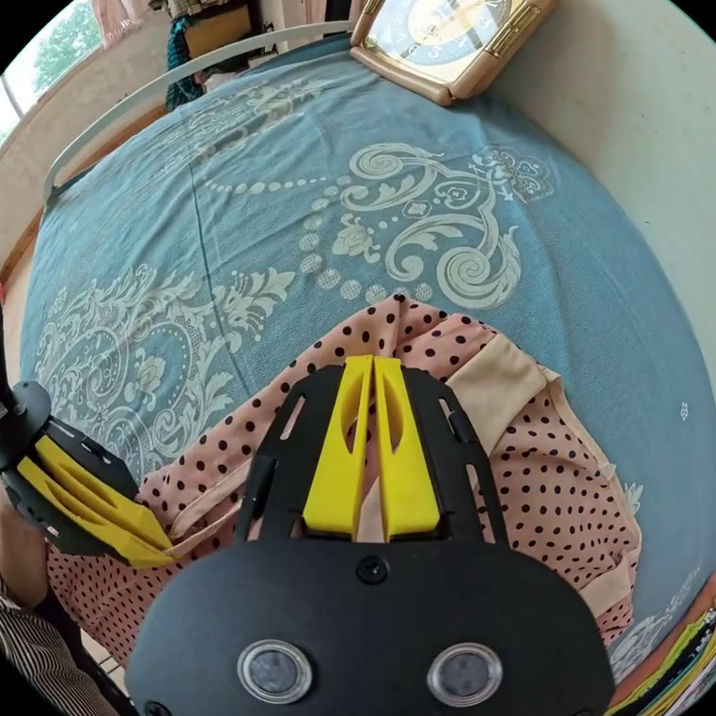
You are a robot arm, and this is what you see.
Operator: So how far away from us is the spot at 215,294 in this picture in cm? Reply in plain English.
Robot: I'd estimate 24.7 cm.
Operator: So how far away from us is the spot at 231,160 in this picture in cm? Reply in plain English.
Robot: I'd estimate 30.4 cm.
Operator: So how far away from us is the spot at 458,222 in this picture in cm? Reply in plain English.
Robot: I'd estimate 25.9 cm.
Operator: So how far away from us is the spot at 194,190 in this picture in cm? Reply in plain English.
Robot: I'd estimate 29.1 cm.
